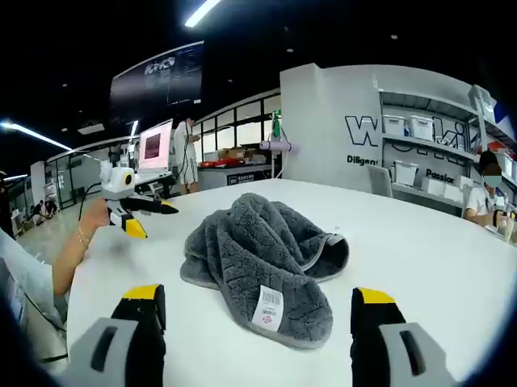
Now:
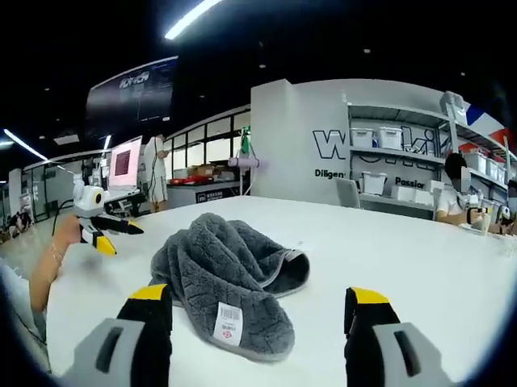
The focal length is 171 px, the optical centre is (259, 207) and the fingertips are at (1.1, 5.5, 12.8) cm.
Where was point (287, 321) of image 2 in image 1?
[328, 308]
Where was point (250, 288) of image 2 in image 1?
[292, 271]
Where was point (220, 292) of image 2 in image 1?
[263, 275]
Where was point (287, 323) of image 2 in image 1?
[328, 310]
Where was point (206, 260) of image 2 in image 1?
[249, 240]
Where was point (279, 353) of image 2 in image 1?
[317, 340]
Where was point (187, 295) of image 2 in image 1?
[226, 277]
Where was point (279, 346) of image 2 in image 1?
[318, 333]
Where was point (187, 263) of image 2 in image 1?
[228, 243]
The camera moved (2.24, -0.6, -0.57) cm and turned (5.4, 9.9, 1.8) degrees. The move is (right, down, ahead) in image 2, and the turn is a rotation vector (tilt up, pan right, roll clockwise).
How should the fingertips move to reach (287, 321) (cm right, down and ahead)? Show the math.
Same point in image 1: (328, 308)
Lens distortion: too large to triangulate
Depth ~ 16.8 cm
Right of the camera ~ 3.4 cm
Down from the camera ~ 13.6 cm
Offset = (right, down, depth) - fingertips = (3.4, 13.6, 16.8) - (1.1, 5.5, 12.8) = (2.3, 8.1, 4.0) cm
Between the fingers? no
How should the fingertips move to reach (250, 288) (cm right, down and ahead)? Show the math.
Same point in image 1: (292, 271)
Lens distortion: too large to triangulate
Depth ~ 20.9 cm
Right of the camera ~ -1.2 cm
Down from the camera ~ 10.8 cm
Offset = (right, down, depth) - fingertips = (-1.2, 10.8, 20.9) - (1.1, 5.5, 12.8) = (-2.3, 5.3, 8.1) cm
Between the fingers? no
